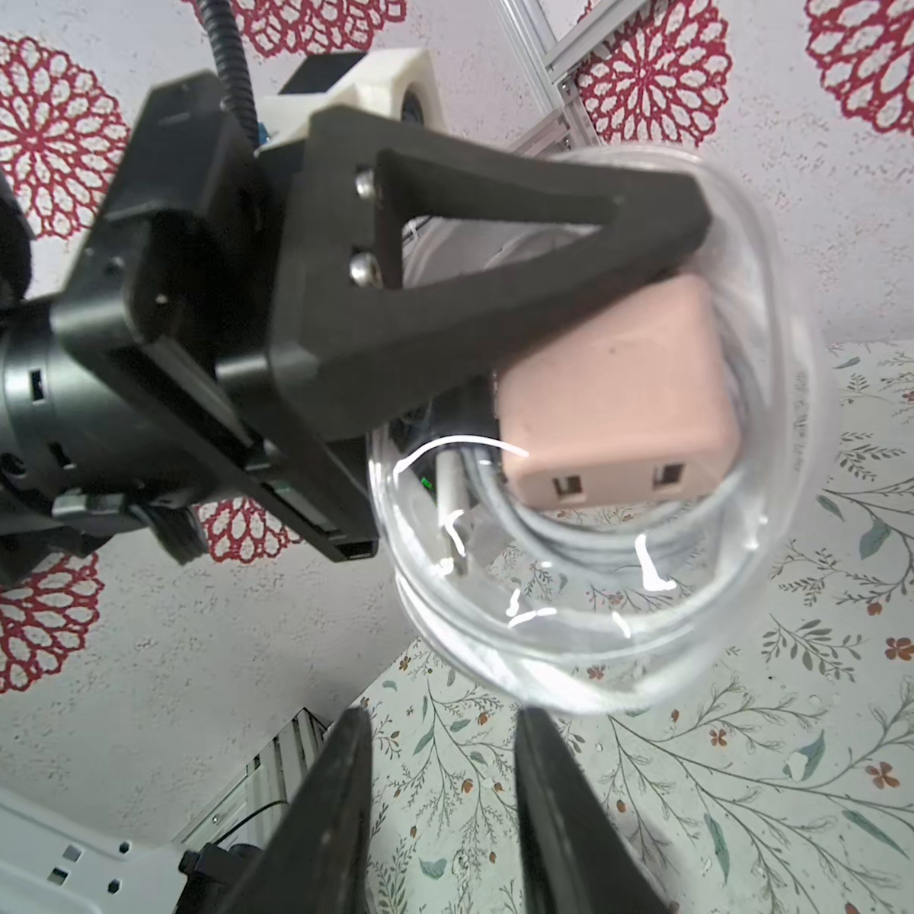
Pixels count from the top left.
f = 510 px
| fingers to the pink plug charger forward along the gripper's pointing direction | 2 centimeters |
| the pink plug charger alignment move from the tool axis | 3 centimeters right / 5 centimeters up |
